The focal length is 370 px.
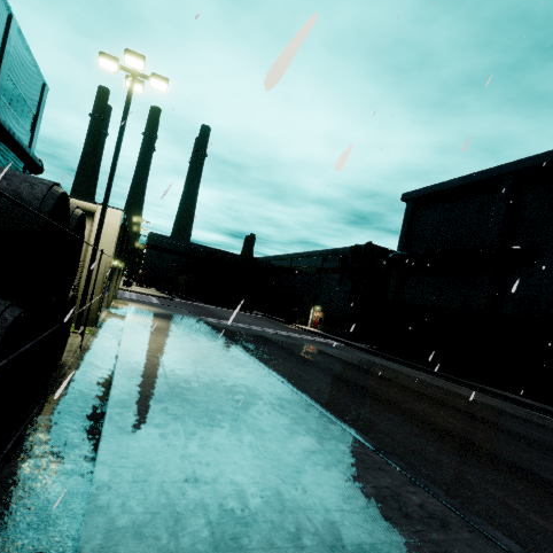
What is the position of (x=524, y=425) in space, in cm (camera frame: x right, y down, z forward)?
(1011, 609, 1459)

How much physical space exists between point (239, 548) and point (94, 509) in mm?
1557

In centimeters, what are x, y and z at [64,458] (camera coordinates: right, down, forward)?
(-291, 251, 493)

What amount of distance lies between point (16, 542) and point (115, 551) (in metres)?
0.94

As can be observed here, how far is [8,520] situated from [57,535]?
0.51m

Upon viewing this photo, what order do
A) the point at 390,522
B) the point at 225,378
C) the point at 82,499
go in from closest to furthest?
1. the point at 82,499
2. the point at 390,522
3. the point at 225,378

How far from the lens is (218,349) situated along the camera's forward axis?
1562 centimetres

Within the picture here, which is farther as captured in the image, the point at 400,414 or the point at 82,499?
the point at 400,414

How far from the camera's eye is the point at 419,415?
12268mm

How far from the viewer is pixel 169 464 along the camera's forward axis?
16.3ft

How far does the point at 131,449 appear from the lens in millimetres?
5174

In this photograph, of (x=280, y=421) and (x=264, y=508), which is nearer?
(x=264, y=508)

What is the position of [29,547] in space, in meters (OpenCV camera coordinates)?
(-2.26, 2.49, 3.24)

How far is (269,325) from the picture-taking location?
41446 mm

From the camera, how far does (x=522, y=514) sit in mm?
6298

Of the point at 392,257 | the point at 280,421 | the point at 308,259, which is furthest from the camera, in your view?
the point at 308,259

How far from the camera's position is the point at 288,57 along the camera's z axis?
2.42ft

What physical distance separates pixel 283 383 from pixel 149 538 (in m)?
8.30

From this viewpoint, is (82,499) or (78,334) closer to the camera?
(82,499)

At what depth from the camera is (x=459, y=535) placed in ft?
15.4

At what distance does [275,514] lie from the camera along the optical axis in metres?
4.29

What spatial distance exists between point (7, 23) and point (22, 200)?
2355 centimetres

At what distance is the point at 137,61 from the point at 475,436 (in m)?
16.7
